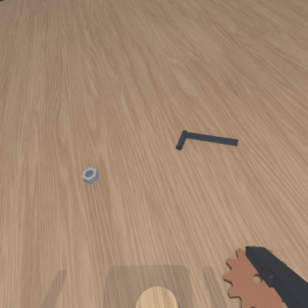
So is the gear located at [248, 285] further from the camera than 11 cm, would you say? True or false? True
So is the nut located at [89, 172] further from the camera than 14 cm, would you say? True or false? True
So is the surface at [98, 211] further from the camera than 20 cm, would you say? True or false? True
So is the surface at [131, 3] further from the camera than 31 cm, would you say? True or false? True
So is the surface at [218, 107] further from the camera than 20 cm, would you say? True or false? True
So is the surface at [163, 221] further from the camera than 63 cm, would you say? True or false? False
